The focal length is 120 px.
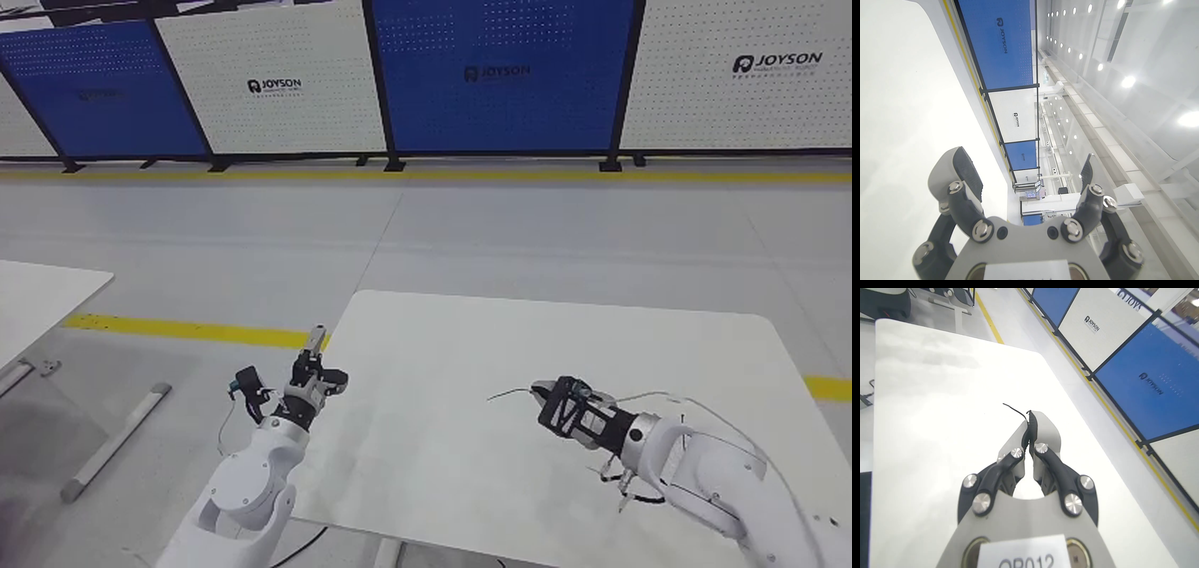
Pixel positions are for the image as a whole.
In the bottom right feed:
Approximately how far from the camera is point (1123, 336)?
1.588 meters

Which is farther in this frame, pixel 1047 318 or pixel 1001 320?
pixel 1047 318

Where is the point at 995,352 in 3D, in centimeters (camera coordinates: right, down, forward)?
(-15.4, -24.7, 43.5)

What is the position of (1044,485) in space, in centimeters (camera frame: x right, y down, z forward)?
(0.5, 4.9, 8.7)

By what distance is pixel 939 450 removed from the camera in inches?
9.34

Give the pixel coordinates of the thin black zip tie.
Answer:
(1021,413)

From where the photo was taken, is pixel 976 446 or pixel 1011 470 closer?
pixel 1011 470

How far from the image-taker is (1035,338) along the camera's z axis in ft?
6.422

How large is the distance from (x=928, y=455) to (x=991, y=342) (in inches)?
16.54

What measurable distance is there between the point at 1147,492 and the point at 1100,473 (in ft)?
4.854

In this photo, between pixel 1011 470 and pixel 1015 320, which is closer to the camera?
pixel 1011 470

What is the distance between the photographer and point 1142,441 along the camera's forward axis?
1668 millimetres

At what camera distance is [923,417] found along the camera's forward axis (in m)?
0.250

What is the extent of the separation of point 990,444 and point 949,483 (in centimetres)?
10.2

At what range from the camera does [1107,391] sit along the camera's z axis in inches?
75.11

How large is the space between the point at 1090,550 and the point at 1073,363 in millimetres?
2339

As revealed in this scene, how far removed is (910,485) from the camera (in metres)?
0.196

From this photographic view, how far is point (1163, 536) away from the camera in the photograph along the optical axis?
110.1cm
